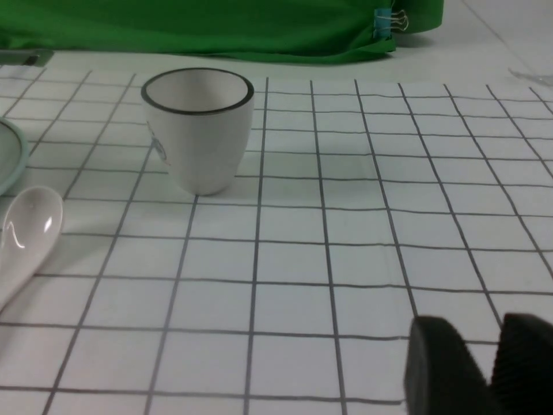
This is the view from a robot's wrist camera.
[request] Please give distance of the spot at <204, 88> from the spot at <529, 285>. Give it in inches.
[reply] ~10.3 inches
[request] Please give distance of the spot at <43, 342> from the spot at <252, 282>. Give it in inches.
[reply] ~4.7 inches
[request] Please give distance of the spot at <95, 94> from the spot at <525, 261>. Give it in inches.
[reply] ~16.3 inches
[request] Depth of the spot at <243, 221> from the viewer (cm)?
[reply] The depth is 37.1 centimeters.
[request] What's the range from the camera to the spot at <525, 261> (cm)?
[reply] Looks like 34.2 centimeters.
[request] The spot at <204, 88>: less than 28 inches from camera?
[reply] Yes
